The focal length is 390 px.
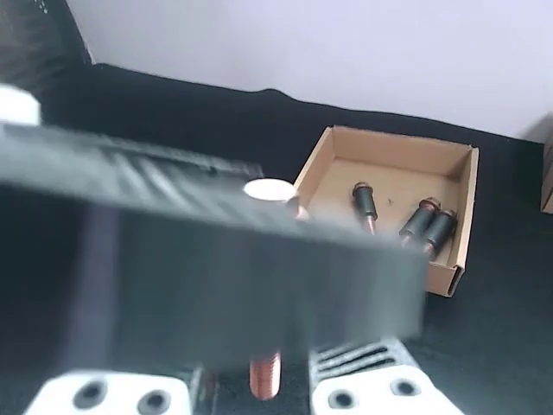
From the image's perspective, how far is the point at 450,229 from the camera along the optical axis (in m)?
0.34

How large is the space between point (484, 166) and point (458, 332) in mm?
197

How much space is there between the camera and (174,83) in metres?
0.64

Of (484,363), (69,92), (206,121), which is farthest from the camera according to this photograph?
(69,92)

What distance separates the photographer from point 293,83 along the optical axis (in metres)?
0.54

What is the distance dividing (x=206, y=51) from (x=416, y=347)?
0.47 metres

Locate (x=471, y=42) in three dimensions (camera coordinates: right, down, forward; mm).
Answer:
(203, -162, 402)

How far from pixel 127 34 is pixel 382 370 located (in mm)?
671

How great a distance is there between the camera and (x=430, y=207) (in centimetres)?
35.6

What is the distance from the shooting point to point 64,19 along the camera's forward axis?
25.82 inches

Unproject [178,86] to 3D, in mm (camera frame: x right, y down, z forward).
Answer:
(-150, -183, 626)

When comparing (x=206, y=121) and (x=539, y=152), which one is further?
(x=206, y=121)

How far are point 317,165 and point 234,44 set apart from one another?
25.1 centimetres

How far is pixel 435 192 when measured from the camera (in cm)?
38.6

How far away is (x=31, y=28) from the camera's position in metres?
0.63

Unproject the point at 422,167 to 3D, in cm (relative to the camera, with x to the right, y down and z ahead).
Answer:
(15.5, -3.6, 40.5)

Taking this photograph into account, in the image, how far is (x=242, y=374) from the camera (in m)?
0.29

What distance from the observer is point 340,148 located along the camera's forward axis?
1.418ft

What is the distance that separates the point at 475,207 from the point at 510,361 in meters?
0.15

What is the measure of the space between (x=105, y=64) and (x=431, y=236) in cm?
63.2

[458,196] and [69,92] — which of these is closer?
[458,196]

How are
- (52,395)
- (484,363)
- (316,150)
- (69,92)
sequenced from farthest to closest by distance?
(69,92) > (316,150) > (484,363) > (52,395)
